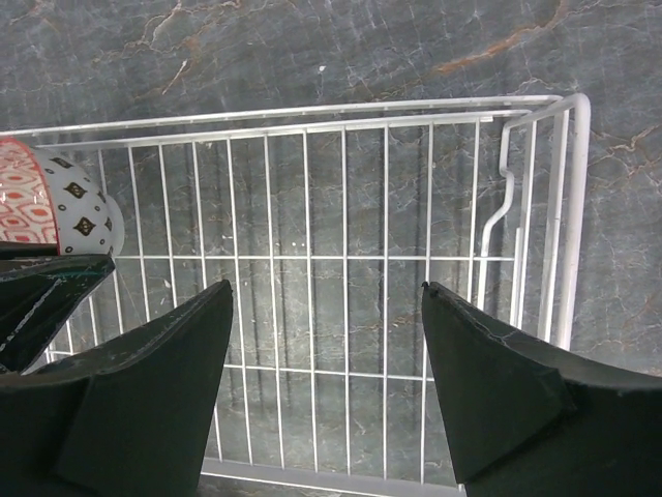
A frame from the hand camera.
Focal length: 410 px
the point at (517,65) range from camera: 26.4 centimeters
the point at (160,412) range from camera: 8.6 centimeters
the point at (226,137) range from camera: 31.8 centimeters
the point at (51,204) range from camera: 22.0 centimeters
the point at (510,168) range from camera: 27.7 centimeters
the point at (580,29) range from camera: 25.2 centimeters
